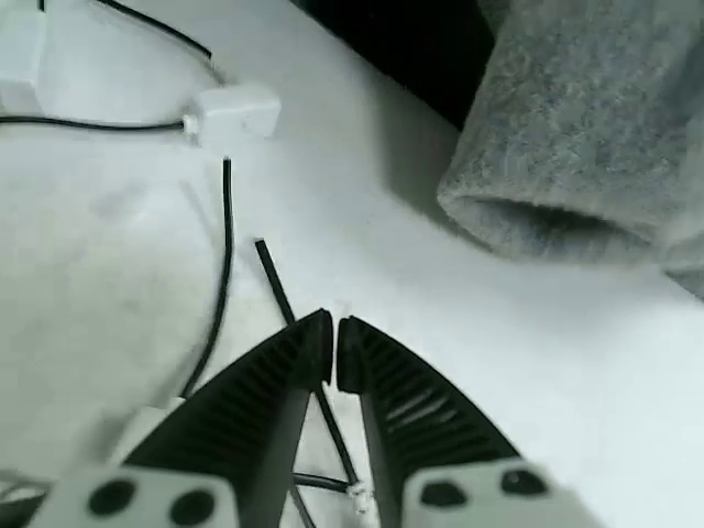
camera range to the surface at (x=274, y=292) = 24.2 centimeters.
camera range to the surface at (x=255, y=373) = 10.4 centimeters.
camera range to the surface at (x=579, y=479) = 25.8 centimeters.
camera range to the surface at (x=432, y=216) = 30.8 centimeters.
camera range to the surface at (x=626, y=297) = 33.5 centimeters.
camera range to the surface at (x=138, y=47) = 28.6 centimeters.
